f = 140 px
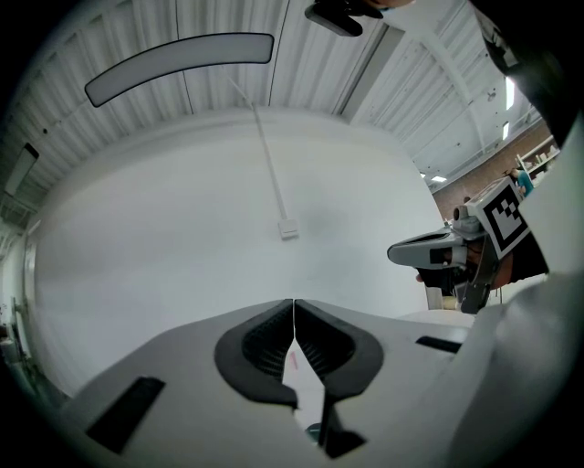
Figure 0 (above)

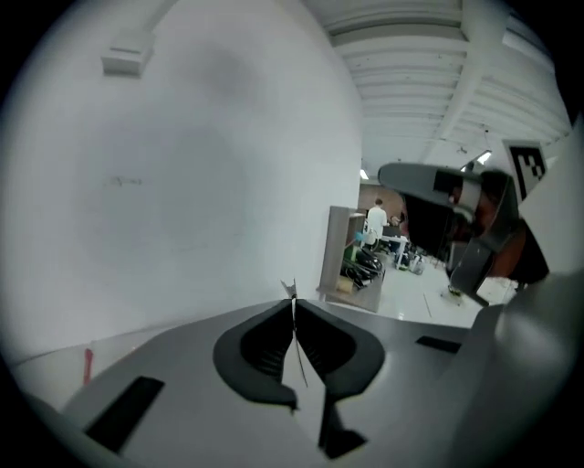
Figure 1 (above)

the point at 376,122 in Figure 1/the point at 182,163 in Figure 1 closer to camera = point at 182,163 in Figure 1
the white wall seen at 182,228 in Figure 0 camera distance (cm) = 56.9
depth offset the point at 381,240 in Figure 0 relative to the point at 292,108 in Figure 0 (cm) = -24.5
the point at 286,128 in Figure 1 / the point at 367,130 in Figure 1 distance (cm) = 255.0
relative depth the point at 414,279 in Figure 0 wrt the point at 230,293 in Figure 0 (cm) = 25.2
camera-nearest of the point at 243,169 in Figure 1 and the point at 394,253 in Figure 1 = point at 243,169 in Figure 1
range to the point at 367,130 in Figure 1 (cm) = 196.3
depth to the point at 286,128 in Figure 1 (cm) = 43.2
